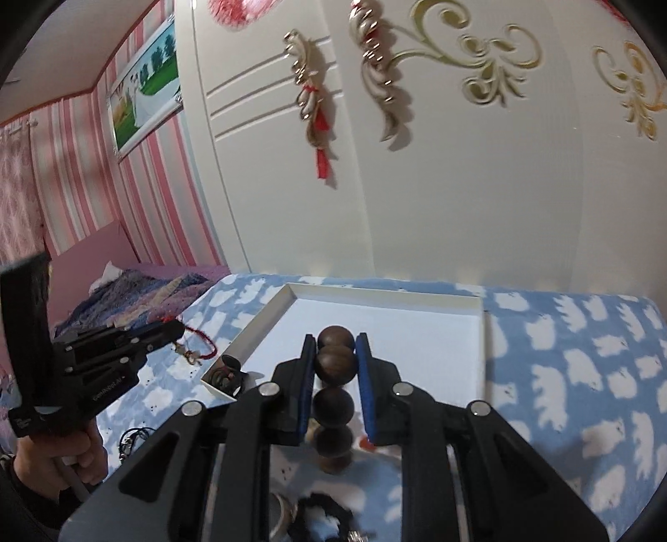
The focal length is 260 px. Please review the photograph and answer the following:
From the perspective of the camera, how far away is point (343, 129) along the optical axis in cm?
36.8

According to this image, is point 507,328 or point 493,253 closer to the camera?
point 507,328

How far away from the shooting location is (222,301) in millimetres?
508

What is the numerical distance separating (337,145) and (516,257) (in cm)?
35.7

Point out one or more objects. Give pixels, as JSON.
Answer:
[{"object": "dark wooden bead bracelet", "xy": [335, 362]}]

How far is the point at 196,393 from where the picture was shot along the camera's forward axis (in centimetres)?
30.1

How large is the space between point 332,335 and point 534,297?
0.391 metres

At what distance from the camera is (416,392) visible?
0.071 metres

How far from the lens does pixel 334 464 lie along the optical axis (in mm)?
127

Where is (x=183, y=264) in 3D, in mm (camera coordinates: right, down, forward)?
(-1190, -69, 1779)

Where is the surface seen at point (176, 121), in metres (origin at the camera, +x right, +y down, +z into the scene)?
(-0.960, -0.925, 1.134)

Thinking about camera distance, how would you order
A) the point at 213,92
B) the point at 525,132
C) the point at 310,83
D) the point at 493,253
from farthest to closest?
the point at 213,92 → the point at 493,253 → the point at 310,83 → the point at 525,132

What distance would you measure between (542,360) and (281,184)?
0.517 m

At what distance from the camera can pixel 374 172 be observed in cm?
38.1

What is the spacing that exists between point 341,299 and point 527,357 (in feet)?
0.985

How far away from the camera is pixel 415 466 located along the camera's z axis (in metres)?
0.044

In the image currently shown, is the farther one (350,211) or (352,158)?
(350,211)

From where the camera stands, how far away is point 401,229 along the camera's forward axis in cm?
41.5
